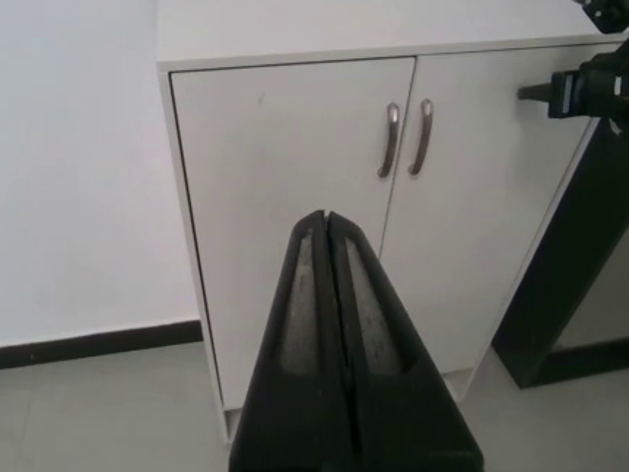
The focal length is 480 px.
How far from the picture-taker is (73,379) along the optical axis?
1.141 m

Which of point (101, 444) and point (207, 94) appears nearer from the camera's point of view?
point (207, 94)

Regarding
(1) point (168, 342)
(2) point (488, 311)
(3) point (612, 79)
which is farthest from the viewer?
(1) point (168, 342)

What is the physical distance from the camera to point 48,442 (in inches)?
40.77

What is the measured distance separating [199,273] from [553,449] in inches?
38.23

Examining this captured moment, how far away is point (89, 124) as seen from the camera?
0.821 metres

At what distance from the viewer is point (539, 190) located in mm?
752

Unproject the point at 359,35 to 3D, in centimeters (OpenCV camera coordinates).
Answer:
(4.9, -22.3, 53.8)

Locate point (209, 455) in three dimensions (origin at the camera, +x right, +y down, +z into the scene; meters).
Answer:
(-0.238, 0.494, 1.045)

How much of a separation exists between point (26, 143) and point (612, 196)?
1.052m

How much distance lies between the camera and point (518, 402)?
1195 millimetres

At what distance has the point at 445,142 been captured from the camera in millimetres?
642

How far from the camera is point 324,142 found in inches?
22.75

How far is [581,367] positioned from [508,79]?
914 millimetres

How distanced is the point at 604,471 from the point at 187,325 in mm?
1038

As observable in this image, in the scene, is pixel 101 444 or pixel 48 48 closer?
pixel 48 48

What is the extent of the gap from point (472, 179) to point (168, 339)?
0.876m

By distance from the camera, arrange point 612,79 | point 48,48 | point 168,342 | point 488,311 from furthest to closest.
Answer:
point 168,342
point 488,311
point 48,48
point 612,79

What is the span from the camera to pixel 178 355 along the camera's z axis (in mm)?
1209

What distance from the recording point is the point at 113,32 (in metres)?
0.738

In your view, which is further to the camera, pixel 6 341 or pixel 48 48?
pixel 6 341

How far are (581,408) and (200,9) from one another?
4.036 feet

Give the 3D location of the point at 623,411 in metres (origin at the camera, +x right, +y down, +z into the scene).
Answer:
(0.764, 0.435, 1.200)
